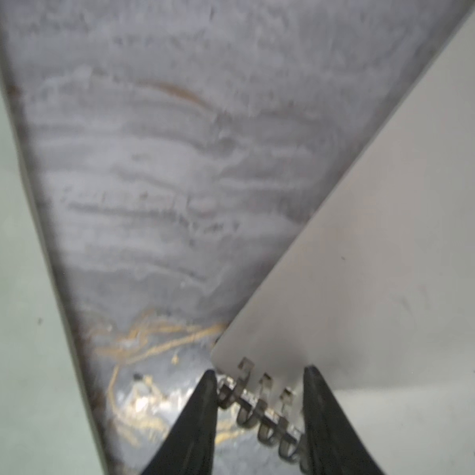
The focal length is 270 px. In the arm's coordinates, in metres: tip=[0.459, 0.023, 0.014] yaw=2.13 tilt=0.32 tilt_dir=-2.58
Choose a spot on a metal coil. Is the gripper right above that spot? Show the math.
Metal coil: pixel (265, 405)
Going straight down, the gripper lands at: (265, 374)
Gap right in the picture ~ 0.001 m
Gap up in the picture ~ -0.009 m
Picture right, in the arm's axes = (cos(yaw), sin(yaw)) = (cos(2.13), sin(2.13)) = (-0.531, 0.848)
Picture up, in the arm's axes = (-sin(yaw), cos(yaw)) = (-0.848, -0.531)
Move = gap right * picture right + gap up * picture up = 0.001 * (-0.531, 0.848) + (-0.009) * (-0.848, -0.531) = (0.007, 0.006) m
Goal = tip + move = (0.459, 0.023) + (0.007, 0.006) = (0.466, 0.029) m
Distance to move = sqrt(0.007**2 + 0.006**2) = 0.009 m
Lined up (within 0.02 m)? 0.009 < 0.02, so yes
